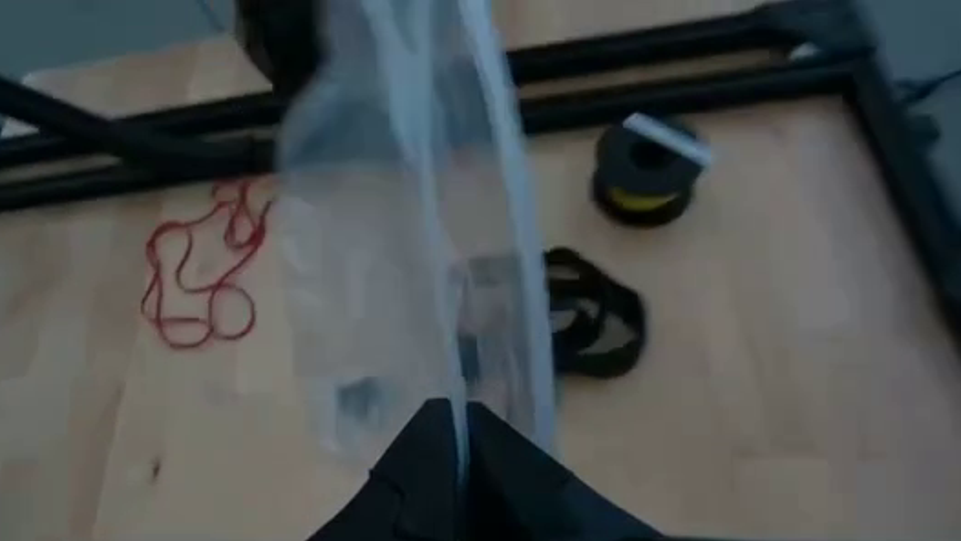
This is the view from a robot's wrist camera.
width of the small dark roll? Roughly 6.7 cm.
